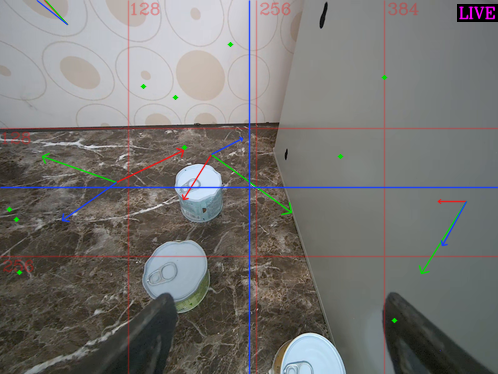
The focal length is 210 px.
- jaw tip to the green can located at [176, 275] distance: 0.22 metres
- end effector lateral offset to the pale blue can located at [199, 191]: left: 0.12 metres
